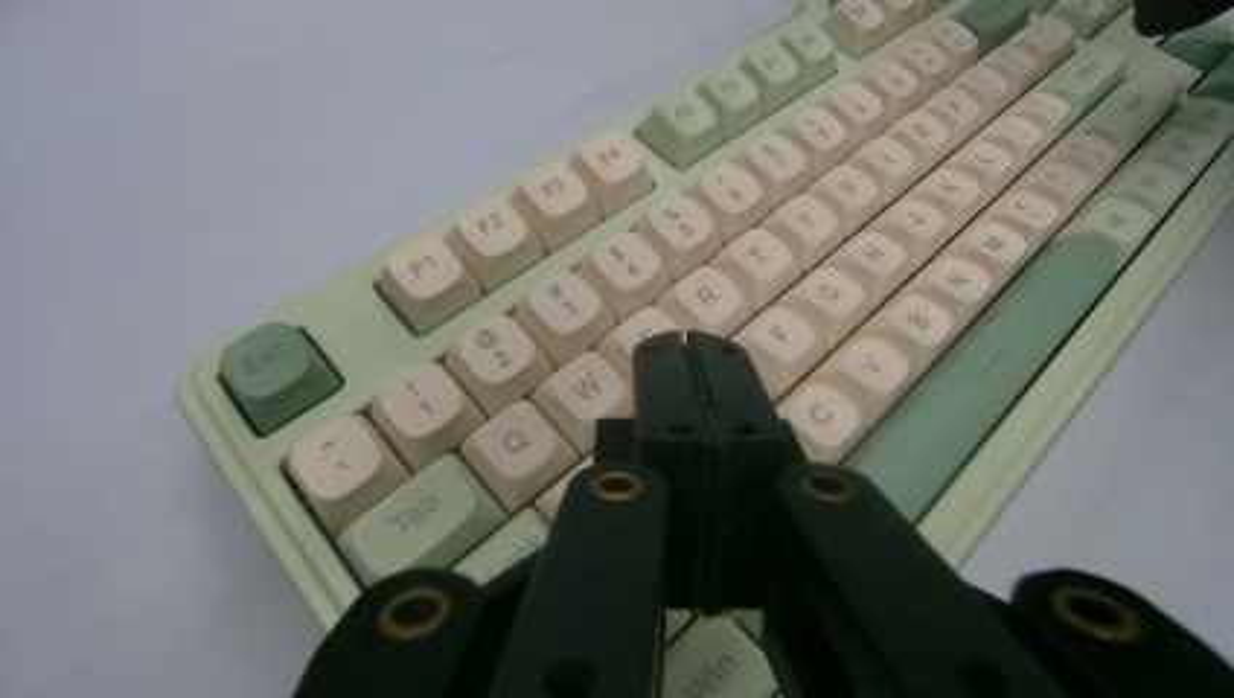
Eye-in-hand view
Is the 0.03 m opening of the gripper too small for the green Esc key? Write 1 for yes and 0 for no. 0
Left or right: which way does the keyboard at x=915, y=202 travel to reach the green Esc key in this shot? left
Seen in the photo, is the green Esc key positioned left or right of the green space bar? left
Relative to the photo, should the keyboard at x=915, y=202 be pushed down or up so it arrives at the green space bar? down
